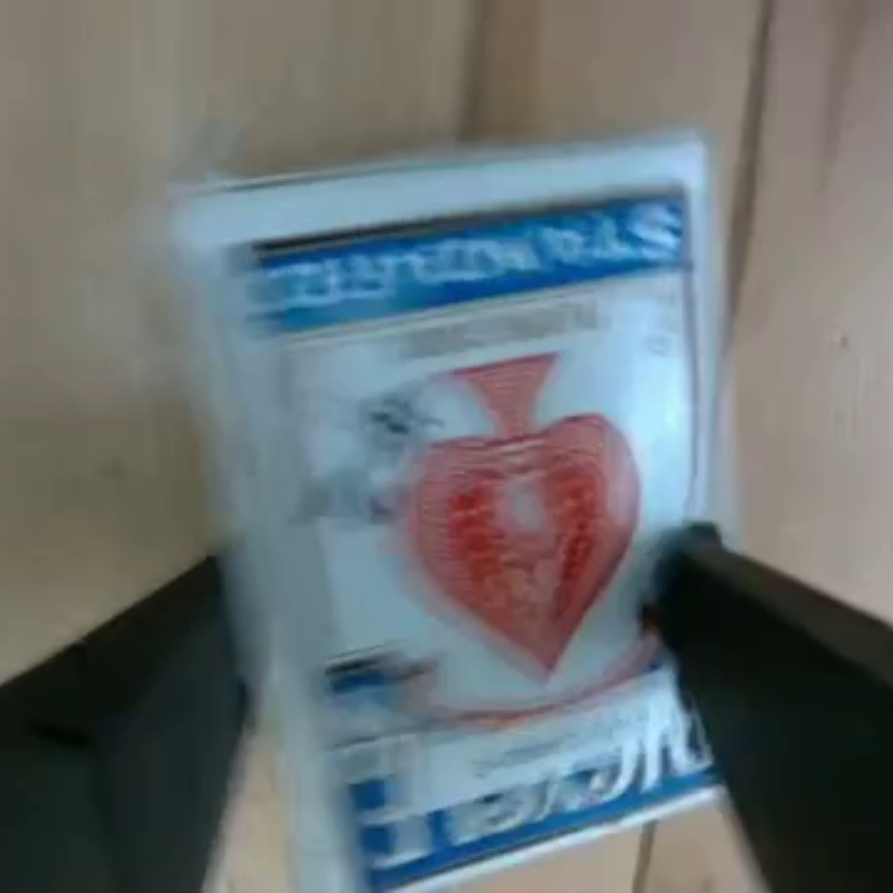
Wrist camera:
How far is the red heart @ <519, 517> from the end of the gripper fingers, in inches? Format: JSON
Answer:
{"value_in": 0.7}
